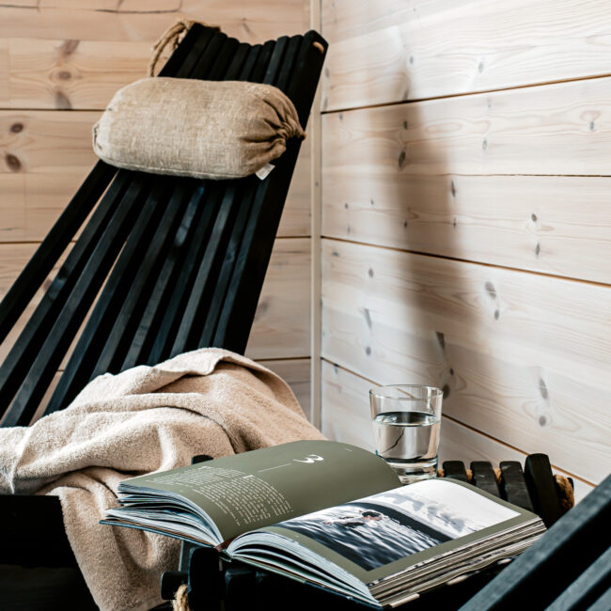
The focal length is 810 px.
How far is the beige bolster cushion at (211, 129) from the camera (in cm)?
148.5
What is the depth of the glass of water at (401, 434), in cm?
82.2
